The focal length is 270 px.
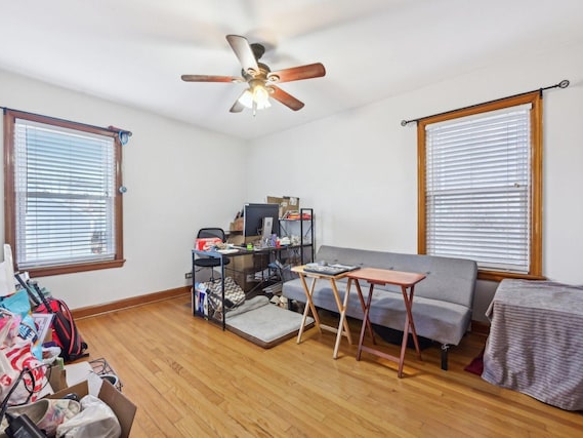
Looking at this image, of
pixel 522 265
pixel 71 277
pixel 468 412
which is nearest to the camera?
pixel 468 412

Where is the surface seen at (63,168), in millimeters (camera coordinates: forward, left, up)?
(3038, 2551, 562)

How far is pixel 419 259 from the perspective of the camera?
9.37 ft

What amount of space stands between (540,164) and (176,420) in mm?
3306

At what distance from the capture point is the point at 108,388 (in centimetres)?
129

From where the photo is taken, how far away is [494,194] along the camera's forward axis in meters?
2.57

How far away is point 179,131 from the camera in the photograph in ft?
13.2

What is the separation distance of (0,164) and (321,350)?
139 inches

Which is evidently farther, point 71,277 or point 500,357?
point 71,277

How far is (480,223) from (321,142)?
2185 millimetres

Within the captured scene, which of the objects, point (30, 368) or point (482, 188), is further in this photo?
point (482, 188)

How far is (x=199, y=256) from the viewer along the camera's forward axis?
160 inches

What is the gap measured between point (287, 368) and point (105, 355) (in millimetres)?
1568

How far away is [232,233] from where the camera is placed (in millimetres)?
4569

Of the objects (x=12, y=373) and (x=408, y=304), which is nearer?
(x=12, y=373)

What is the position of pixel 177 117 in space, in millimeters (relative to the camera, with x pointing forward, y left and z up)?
(3844, 1604, 1431)

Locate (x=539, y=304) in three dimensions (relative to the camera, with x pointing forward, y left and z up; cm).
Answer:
(180, -162, -56)

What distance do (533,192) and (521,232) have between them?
36cm

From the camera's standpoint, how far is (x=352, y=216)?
3554 millimetres

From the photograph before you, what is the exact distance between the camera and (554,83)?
2280 mm

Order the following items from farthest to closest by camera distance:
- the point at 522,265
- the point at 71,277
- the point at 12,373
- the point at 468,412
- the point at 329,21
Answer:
1. the point at 71,277
2. the point at 522,265
3. the point at 329,21
4. the point at 468,412
5. the point at 12,373

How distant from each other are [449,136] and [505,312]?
5.81 feet

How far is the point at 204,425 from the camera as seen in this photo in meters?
1.56
